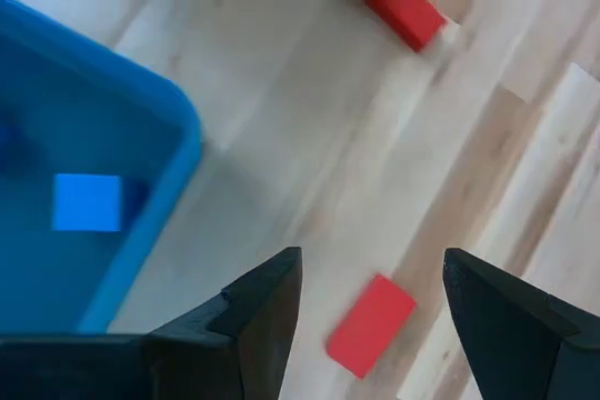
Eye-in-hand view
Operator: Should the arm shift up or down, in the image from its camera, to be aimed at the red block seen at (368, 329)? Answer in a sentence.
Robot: In the camera picture, the vertical way to aim at the red block seen at (368, 329) is down.
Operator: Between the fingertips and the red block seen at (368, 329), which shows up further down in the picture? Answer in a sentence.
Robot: The red block seen at (368, 329) is further down in the picture.
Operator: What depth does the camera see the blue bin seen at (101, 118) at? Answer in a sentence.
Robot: The blue bin seen at (101, 118) is at a depth of 0.212 m.
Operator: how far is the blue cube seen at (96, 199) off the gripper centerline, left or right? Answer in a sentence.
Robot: The left/right gap between the gripper fingers and the blue cube seen at (96, 199) measures 0.139 m left.
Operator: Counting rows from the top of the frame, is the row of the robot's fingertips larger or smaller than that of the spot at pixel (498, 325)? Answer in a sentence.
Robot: The row number is smaller for the robot's fingertips.
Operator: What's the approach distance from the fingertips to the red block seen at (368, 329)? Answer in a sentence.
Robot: Depth-wise, along the approach, the red block seen at (368, 329) lies in front of the fingers by 0.089 m.
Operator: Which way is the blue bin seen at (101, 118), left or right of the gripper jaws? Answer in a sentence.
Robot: To bring the tool in line with the blue bin seen at (101, 118), nudge it left.
